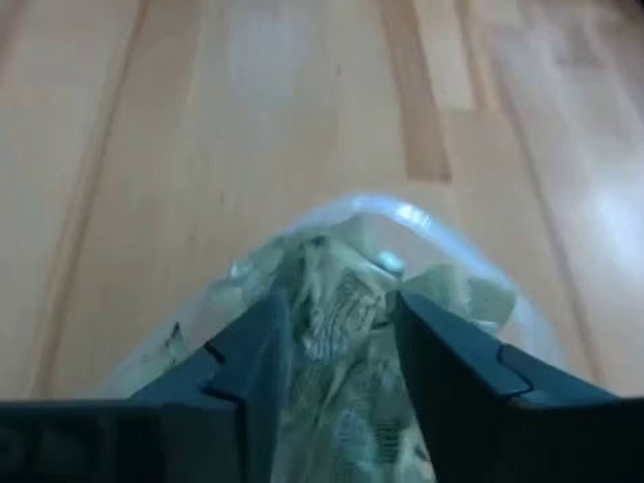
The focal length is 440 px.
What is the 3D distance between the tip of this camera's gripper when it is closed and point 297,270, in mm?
20

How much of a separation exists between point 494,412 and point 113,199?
0.166 metres

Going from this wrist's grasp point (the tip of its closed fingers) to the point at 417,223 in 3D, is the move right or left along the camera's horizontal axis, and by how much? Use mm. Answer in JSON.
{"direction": "right", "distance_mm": 25}

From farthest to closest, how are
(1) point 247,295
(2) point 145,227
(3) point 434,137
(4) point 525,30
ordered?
(4) point 525,30
(3) point 434,137
(2) point 145,227
(1) point 247,295

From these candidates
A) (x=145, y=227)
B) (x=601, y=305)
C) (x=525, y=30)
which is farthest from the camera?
(x=525, y=30)

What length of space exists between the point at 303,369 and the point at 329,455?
20 millimetres

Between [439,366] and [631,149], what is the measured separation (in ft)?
0.794

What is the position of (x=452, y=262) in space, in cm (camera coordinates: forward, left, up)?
(13.9, -4.1, -0.7)

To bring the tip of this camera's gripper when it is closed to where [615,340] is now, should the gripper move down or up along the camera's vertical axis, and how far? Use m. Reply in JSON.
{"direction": "down", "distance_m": 0.024}

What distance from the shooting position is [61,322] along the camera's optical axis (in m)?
0.153

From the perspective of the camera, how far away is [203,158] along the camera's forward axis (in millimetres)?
198

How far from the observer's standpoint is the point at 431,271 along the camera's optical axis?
0.132 meters

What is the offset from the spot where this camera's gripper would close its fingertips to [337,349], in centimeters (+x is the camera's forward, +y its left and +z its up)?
(0.2, 0.3, -0.9)

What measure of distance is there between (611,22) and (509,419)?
362mm

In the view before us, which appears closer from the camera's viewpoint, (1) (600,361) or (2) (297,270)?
(2) (297,270)

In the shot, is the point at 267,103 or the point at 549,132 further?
the point at 549,132

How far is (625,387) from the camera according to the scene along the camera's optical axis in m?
0.180

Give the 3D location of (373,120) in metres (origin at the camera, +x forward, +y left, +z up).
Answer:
(0.228, -0.027, 0.063)

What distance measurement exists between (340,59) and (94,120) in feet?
0.437

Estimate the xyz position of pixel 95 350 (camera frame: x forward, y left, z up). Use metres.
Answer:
(0.151, 0.079, -0.038)

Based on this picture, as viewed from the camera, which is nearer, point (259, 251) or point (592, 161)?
point (259, 251)

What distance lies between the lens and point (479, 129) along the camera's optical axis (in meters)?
0.238

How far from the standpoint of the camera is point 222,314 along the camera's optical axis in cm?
11.5

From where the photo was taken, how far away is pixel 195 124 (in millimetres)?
206

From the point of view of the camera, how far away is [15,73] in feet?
0.664

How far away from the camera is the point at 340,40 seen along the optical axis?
25.4cm

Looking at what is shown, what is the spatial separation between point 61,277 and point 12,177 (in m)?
0.052
